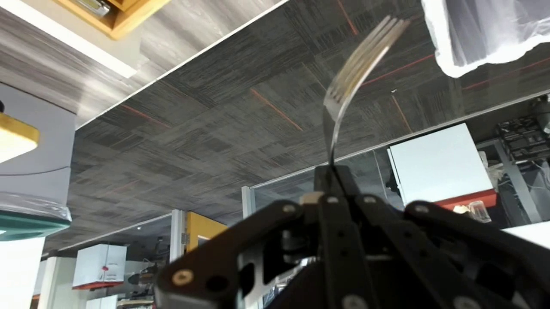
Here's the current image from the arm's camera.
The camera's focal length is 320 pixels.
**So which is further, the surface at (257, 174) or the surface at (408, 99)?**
The surface at (257, 174)

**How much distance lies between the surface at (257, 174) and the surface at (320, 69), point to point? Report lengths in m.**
1.35 m

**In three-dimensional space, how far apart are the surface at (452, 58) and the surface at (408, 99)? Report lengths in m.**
1.52 m

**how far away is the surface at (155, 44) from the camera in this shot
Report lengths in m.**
1.40 m

